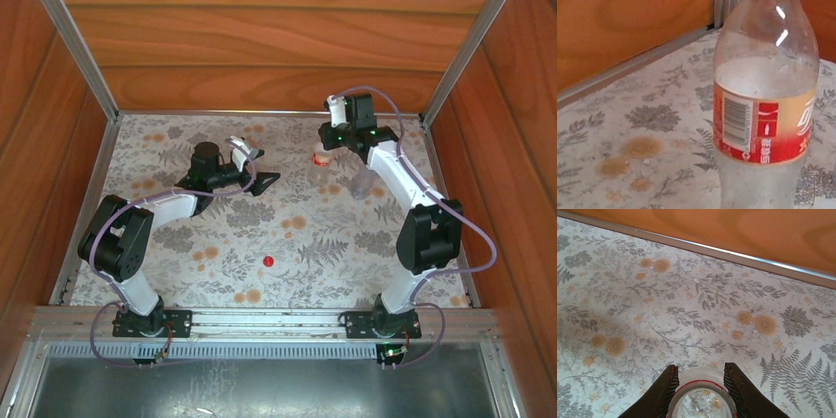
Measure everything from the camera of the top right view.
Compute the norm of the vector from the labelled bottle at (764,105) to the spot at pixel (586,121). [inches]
11.9 inches
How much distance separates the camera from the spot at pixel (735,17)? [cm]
23.7 centimetres
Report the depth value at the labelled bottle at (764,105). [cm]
23.5 centimetres
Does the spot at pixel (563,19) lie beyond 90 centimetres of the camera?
no
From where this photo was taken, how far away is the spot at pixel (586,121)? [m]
0.491 metres
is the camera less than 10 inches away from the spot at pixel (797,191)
no
